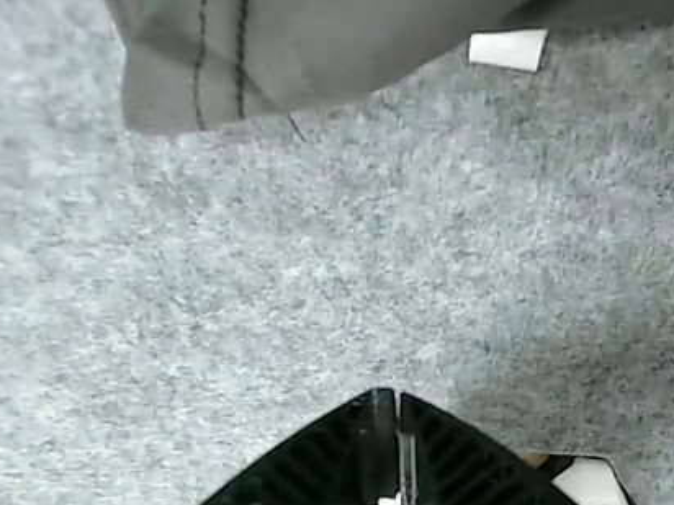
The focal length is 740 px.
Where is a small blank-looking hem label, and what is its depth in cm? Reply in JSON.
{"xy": [506, 49], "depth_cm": 14.8}
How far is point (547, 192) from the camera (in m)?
0.170
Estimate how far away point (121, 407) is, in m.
0.205
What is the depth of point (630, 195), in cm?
17.2
